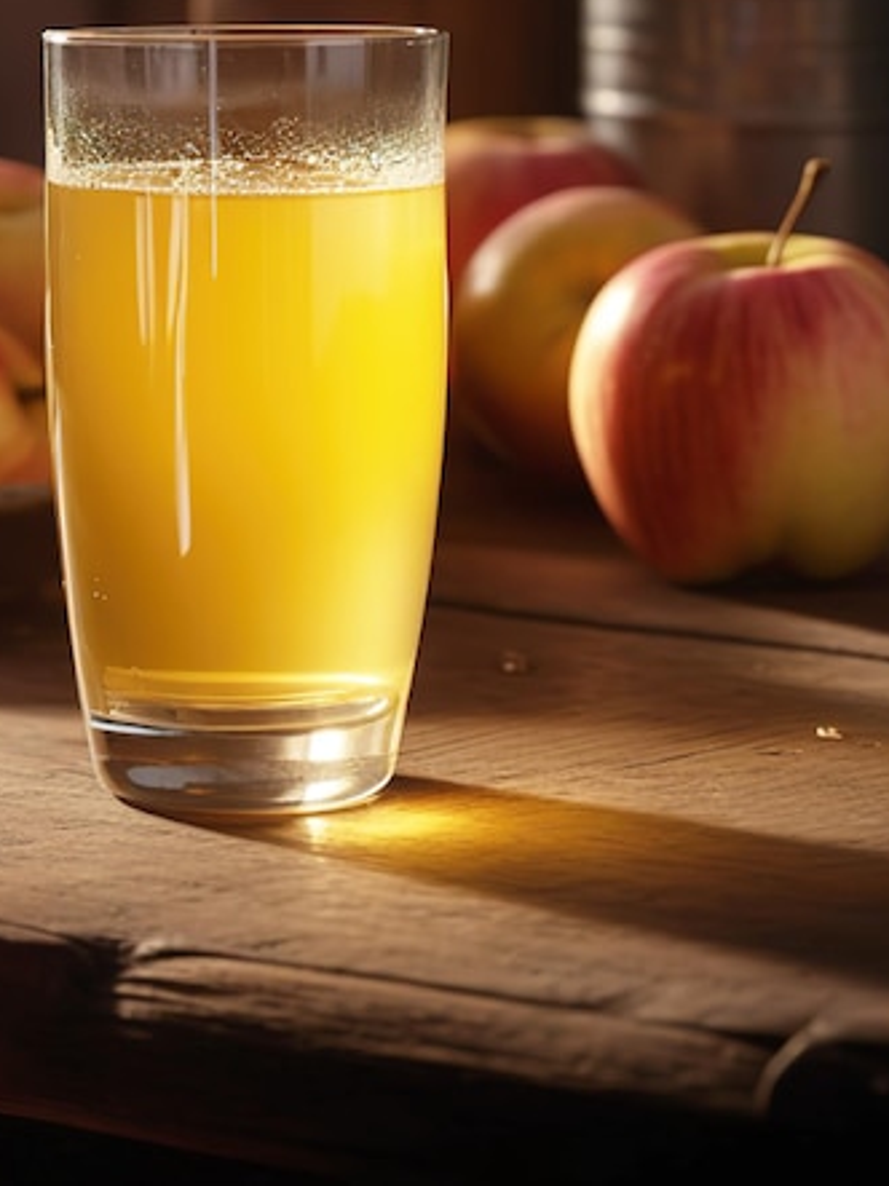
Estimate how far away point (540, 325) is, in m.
1.107
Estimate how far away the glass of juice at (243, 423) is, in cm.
80.5
